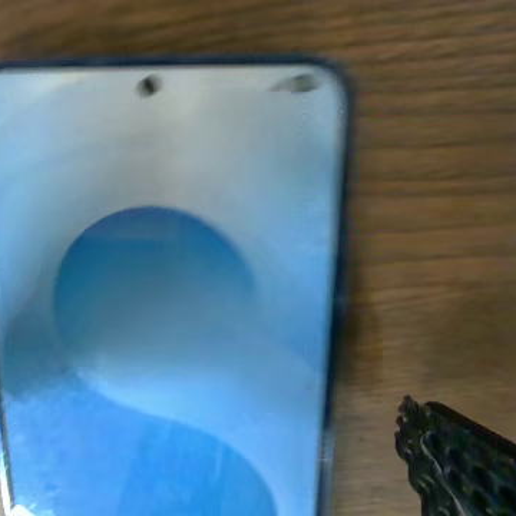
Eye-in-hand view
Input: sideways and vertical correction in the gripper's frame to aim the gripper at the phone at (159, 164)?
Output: Left 0.7 cm and up 4.9 cm.
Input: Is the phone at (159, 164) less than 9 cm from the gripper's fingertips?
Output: Yes.
